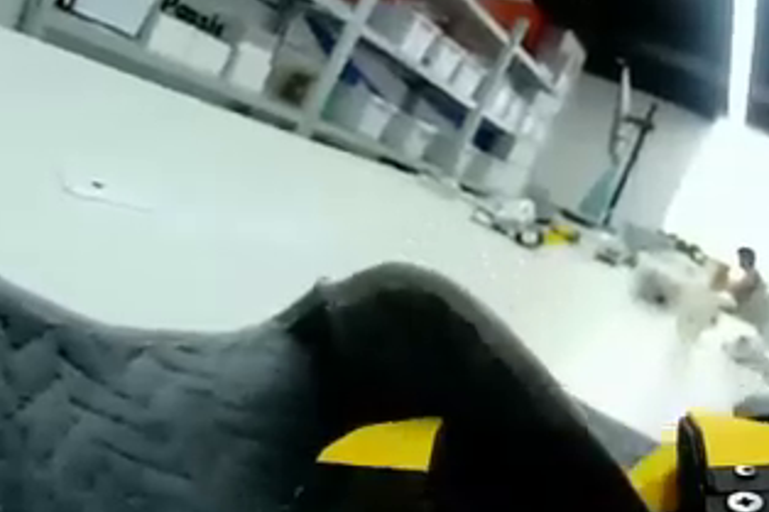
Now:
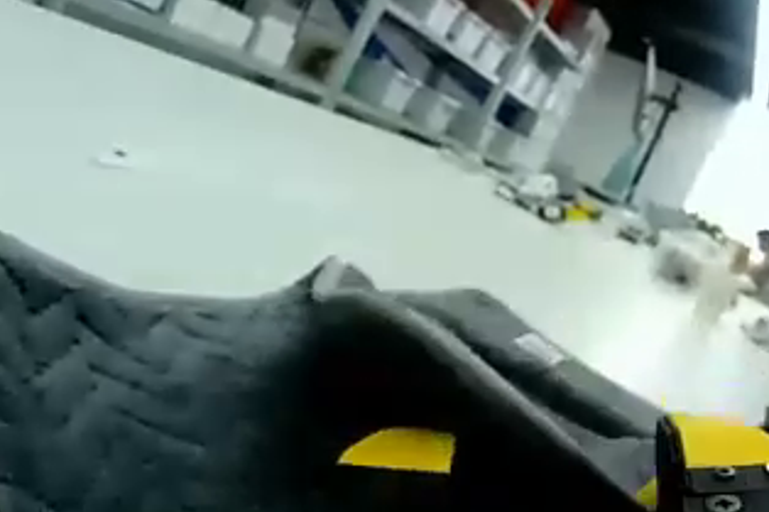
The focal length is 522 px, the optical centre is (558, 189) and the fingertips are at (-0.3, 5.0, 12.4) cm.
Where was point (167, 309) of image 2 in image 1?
[148, 344]
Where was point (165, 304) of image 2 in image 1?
[146, 339]
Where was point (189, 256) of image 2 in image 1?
[168, 291]
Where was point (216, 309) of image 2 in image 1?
[197, 343]
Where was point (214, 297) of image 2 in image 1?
[194, 331]
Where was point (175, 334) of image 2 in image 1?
[155, 368]
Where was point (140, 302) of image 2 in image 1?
[122, 337]
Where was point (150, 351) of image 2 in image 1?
[131, 385]
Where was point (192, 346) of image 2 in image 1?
[172, 380]
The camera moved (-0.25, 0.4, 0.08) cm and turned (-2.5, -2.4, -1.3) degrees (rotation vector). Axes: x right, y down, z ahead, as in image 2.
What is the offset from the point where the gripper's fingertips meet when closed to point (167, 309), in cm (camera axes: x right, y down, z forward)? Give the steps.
In image 1: (148, 344)
Lens distortion: too large to triangulate
Depth ≈ 15.6 cm
Right of the camera ≈ -15.1 cm
Down from the camera ≈ 4.7 cm
From the fingertips = (right, down, depth) - fingertips = (-15.1, 4.7, 15.6) - (-0.3, 5.0, 12.4) = (-14.8, -0.3, 3.2) cm
Between the fingers? no
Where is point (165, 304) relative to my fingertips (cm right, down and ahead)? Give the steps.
In image 1: (146, 339)
Lens distortion: too large to triangulate
Depth ≈ 15.8 cm
Right of the camera ≈ -15.4 cm
Down from the camera ≈ 4.6 cm
From the fingertips = (right, down, depth) - fingertips = (-15.4, 4.6, 15.8) - (-0.3, 5.0, 12.4) = (-15.1, -0.4, 3.4) cm
Between the fingers? no
